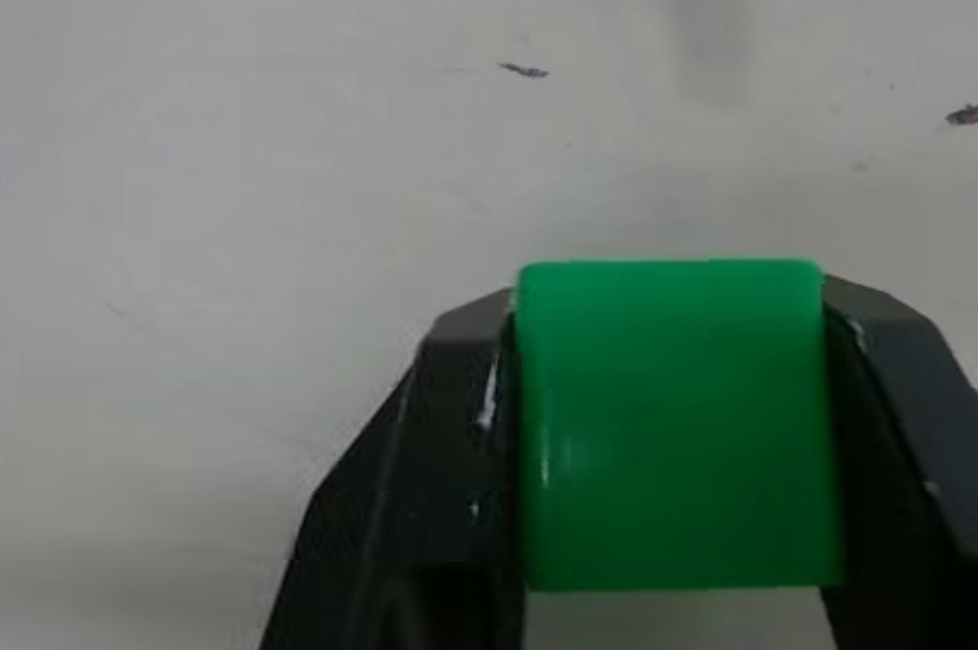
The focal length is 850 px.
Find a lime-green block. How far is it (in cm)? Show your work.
Location: (679, 448)
Edges: (673, 264), (683, 588)
Size in the image = √((683 - 673)² + (588 - 264)²) = 324 px
True size ≈ 2.8 cm
Distance from the camera = focal length × true size / size in the image = 850 × 2.8 / 324 = 7.3 cm
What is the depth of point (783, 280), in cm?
7.8
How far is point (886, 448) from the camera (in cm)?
6.4
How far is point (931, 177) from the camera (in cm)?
10.7
